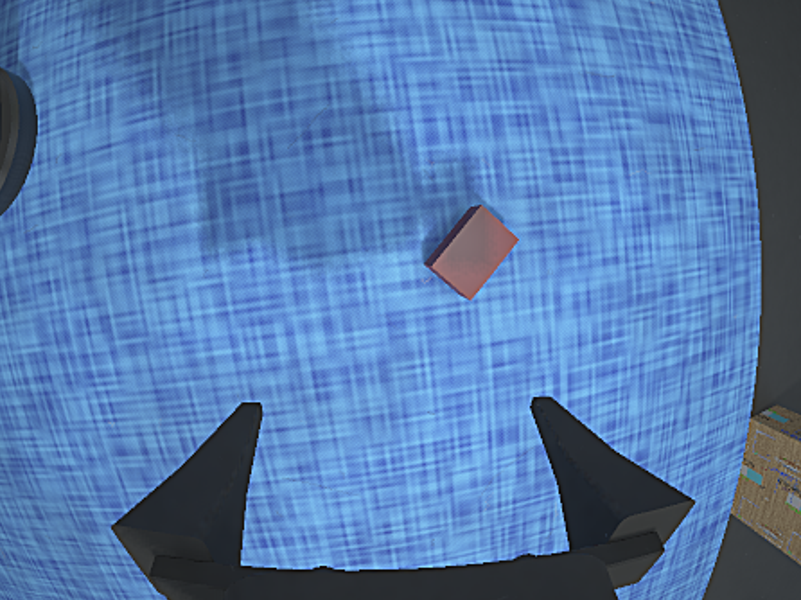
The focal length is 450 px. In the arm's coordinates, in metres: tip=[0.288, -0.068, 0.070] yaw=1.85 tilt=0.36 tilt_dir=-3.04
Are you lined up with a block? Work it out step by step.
Block: pixel (471, 252)
Spot straight below the gripper: (373, 341)
Offset right in the picture: about 0.040 m
Offset up in the picture: about 0.041 m
Picture right, in the arm's axes = (cos(yaw), sin(yaw)) = (cos(1.85), sin(1.85)) = (-0.276, 0.961)
Picture up, in the arm's axes = (-sin(yaw), cos(yaw)) = (-0.961, -0.276)
Move = offset right * picture right + offset up * picture up = 0.040 * (-0.276, 0.961) + 0.041 * (-0.961, -0.276) = (-0.050, 0.027) m
Target = tip + move = (0.288, -0.068) + (-0.050, 0.027) = (0.238, -0.041) m
Length of the move = sqrt((-0.050)^2 + 0.027^2) = 0.057 m
Lined up (within 0.02 m)? 0.057 >= 0.02, so no
